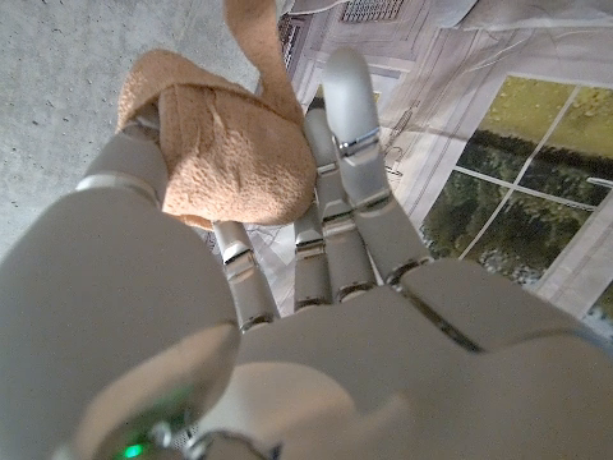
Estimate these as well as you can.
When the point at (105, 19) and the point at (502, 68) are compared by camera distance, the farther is the point at (105, 19).
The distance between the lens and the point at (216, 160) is 3.7 inches.
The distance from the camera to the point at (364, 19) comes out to 23.9 inches.
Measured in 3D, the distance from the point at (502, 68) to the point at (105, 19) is 28.9 inches.
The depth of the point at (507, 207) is 15.8 inches.
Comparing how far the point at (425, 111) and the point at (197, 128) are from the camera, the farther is the point at (425, 111).
